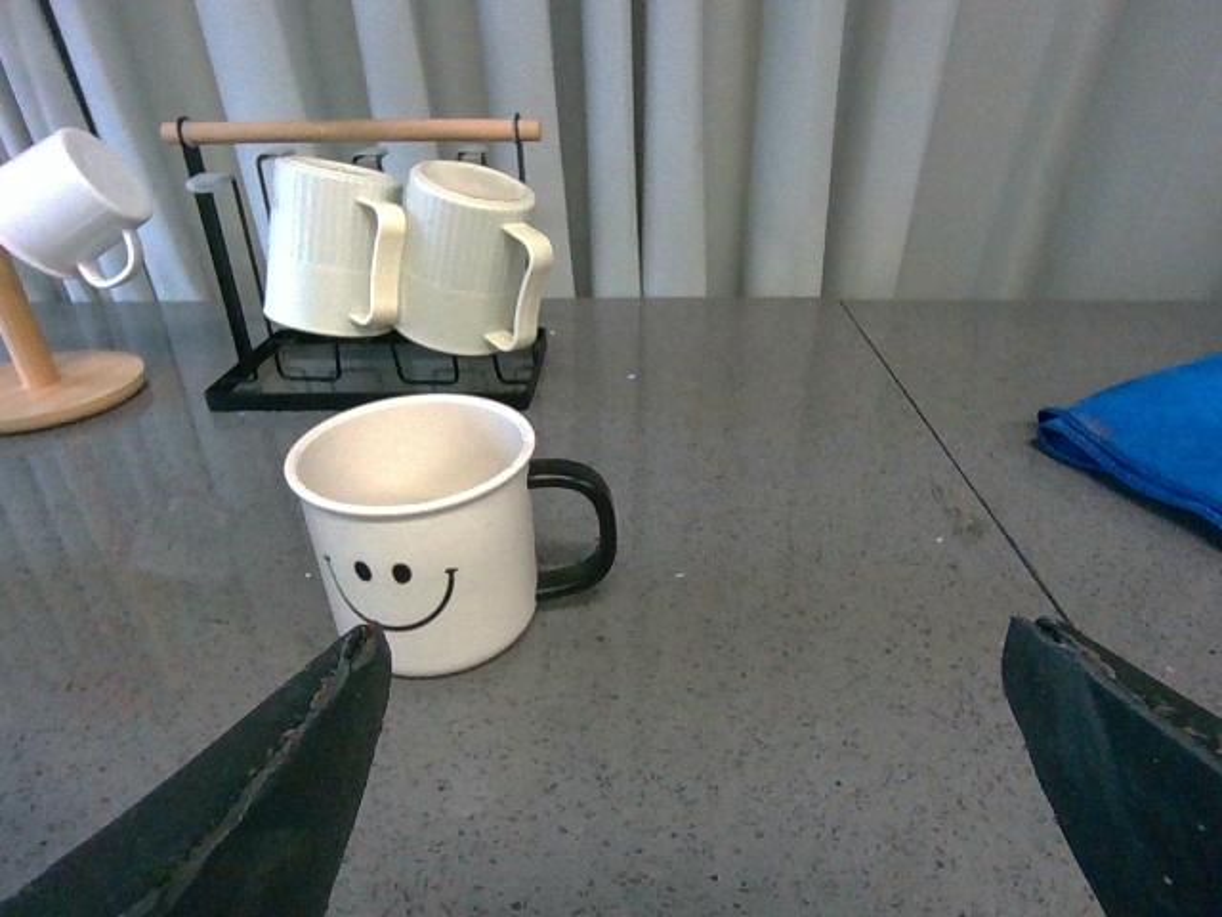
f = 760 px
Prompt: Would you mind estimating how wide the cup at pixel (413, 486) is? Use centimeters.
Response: Side to side, the width of the cup at pixel (413, 486) is about 11.3 centimeters.

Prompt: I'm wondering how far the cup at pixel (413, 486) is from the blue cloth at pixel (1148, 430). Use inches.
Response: The straight-line distance between the blue cloth at pixel (1148, 430) and the cup at pixel (413, 486) is 16.1 inches.

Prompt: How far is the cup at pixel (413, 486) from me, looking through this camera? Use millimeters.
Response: In camera coordinates, the cup at pixel (413, 486) has a depth of 345 millimeters.

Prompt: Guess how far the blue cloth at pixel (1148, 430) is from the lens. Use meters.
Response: The z-distance from the camera to the blue cloth at pixel (1148, 430) is 0.432 meters.

